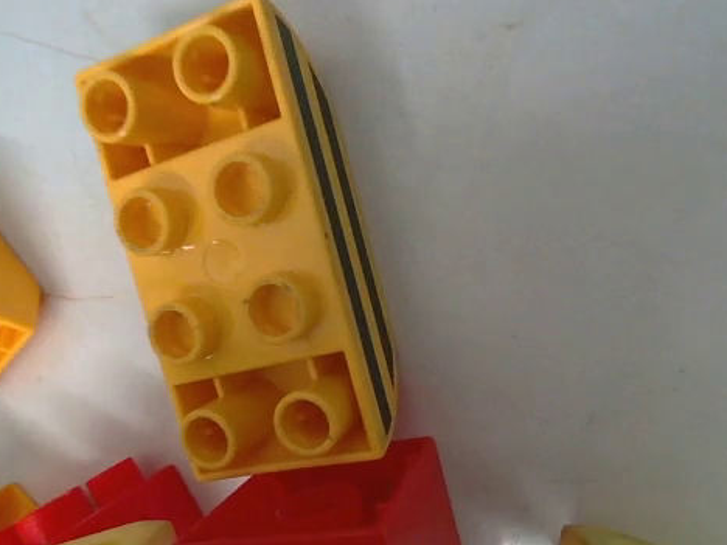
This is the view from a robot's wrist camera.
To spot the yellow lego located at (208, 121) near the end of an edge-to-edge sweep of the photo, should the sweep begin at the left or right edge?
right
Suppose the image is mirrored across its vertical midline. Is the yellow lego located at (208, 121) then left or right of centre?
right
